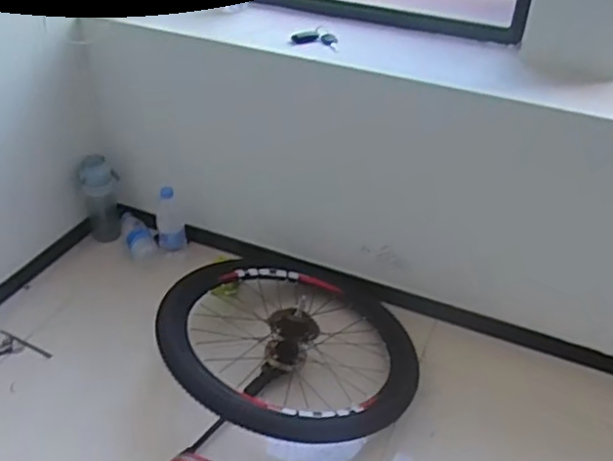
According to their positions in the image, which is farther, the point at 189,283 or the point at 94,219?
the point at 94,219

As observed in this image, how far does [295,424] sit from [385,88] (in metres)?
0.686

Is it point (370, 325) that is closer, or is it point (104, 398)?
point (104, 398)

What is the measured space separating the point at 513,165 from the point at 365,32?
426mm

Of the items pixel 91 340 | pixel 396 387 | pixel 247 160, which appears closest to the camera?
pixel 396 387

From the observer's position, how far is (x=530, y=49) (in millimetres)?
1225

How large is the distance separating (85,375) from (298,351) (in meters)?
0.424

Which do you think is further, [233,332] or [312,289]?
[312,289]

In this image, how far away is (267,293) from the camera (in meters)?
1.352

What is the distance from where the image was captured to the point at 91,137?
143.8 cm

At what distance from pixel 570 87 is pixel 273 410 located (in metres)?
0.813

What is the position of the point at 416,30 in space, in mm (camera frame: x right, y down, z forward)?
(226, -410, 1303)

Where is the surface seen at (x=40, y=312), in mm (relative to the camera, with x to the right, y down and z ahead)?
(-583, 179, 1390)

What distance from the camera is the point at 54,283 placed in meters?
1.466

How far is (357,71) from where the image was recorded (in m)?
1.258

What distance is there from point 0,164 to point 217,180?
1.505 feet

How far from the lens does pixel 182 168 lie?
147.8cm

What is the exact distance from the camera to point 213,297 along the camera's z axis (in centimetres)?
140.2

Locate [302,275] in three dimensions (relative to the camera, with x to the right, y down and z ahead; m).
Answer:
(-0.010, 0.103, 1.441)

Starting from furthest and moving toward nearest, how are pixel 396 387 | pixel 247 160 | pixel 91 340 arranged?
pixel 247 160, pixel 91 340, pixel 396 387

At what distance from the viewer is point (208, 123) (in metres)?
1.422

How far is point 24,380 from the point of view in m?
1.243

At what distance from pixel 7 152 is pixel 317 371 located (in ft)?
2.558
